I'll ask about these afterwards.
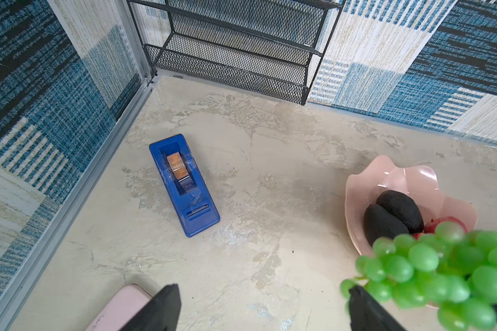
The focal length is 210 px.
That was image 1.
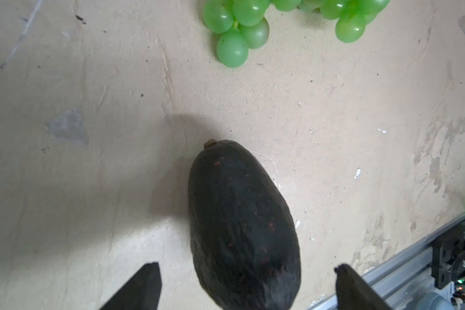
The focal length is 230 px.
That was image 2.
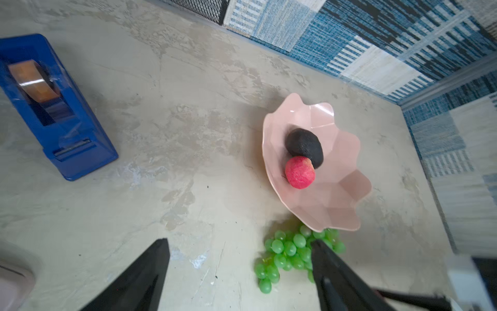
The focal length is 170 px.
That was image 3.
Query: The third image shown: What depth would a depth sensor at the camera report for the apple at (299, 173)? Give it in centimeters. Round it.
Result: 31
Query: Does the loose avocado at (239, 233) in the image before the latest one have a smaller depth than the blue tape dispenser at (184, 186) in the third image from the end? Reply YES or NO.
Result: YES
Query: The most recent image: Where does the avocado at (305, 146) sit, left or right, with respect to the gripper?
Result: right
